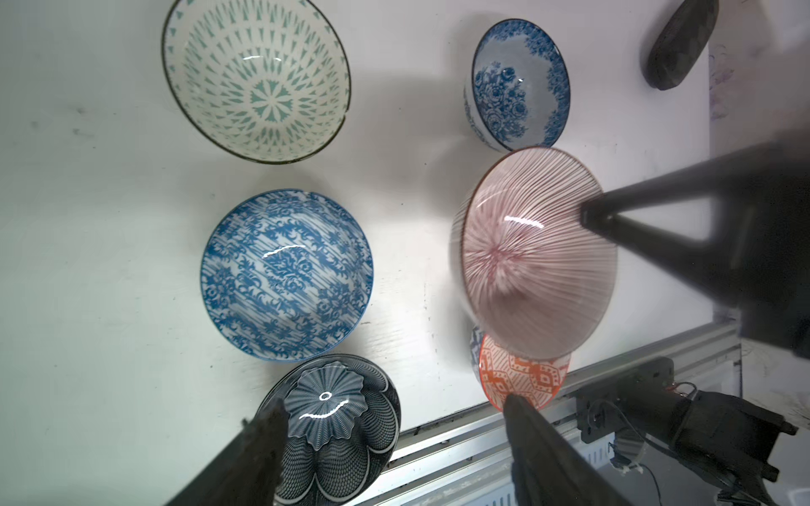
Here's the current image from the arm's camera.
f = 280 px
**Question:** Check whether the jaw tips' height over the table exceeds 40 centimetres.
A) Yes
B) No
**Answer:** B) No

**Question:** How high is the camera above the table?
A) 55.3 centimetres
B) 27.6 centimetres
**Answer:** B) 27.6 centimetres

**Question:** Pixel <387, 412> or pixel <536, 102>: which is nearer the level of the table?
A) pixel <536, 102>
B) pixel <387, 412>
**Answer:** A) pixel <536, 102>

